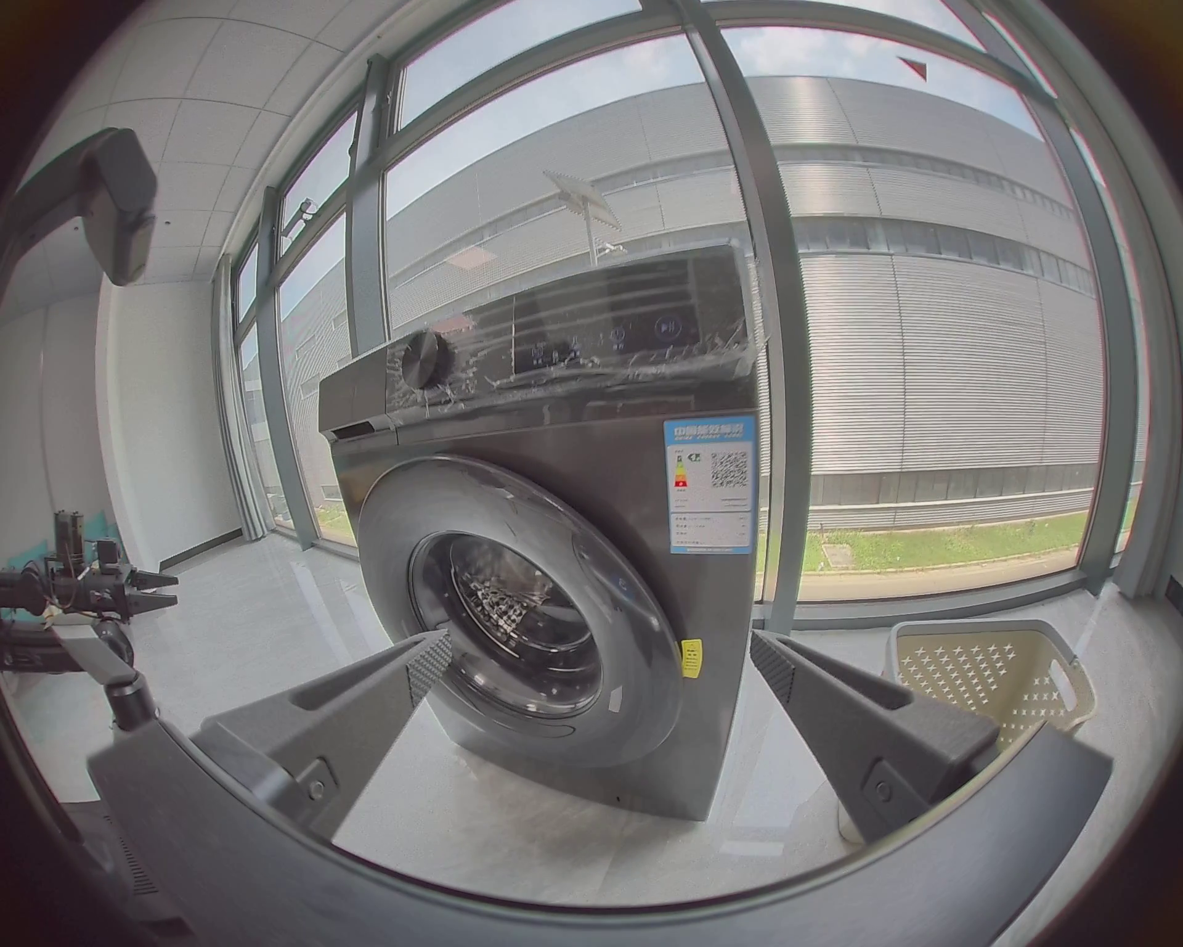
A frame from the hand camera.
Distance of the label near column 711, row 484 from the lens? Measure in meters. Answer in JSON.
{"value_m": 0.234}
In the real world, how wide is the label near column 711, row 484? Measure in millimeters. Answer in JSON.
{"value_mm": 67}
